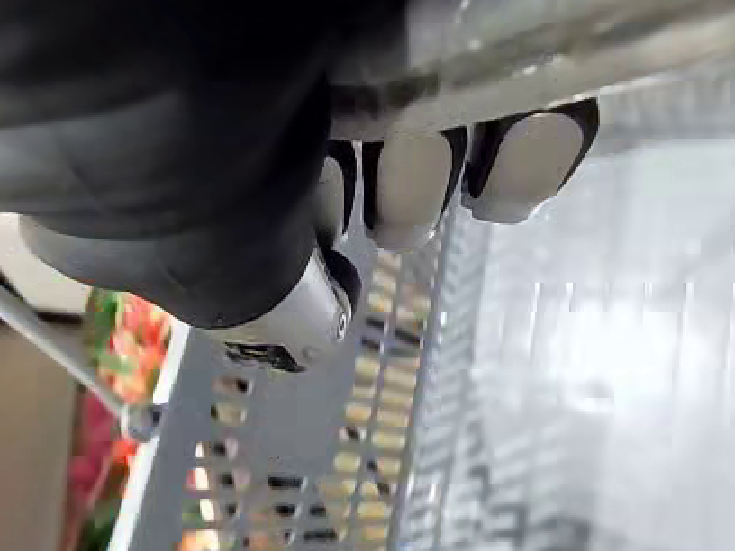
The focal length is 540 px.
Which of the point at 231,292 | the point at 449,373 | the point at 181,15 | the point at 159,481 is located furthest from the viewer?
the point at 449,373

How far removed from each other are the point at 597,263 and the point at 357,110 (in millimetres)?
281

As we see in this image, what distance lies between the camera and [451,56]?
0.219 ft

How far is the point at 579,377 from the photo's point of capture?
1.028ft

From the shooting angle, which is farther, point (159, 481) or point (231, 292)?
point (159, 481)

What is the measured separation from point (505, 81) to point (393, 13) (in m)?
0.016

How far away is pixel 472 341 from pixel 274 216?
292 millimetres

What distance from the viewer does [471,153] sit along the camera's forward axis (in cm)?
10.6

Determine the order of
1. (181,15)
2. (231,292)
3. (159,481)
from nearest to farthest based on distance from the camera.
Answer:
(181,15), (231,292), (159,481)

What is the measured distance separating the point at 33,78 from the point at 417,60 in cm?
4.3

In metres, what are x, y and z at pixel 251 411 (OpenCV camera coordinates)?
(-0.050, 0.058, 0.227)

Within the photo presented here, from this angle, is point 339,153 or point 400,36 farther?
point 339,153

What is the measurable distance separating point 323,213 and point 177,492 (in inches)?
5.98

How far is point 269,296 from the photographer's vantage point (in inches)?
3.28

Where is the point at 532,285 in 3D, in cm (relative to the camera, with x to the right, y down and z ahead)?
(9.8, 0.6, 34.0)

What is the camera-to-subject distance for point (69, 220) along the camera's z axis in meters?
0.061

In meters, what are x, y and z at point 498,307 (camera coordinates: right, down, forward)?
(0.080, 0.020, 0.347)

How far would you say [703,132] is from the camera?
0.308 metres

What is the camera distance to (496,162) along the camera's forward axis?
10.3cm

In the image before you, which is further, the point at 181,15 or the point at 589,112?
the point at 589,112

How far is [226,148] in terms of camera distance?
58 mm

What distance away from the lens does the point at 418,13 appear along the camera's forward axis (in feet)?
0.218

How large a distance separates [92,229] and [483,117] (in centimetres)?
5.1
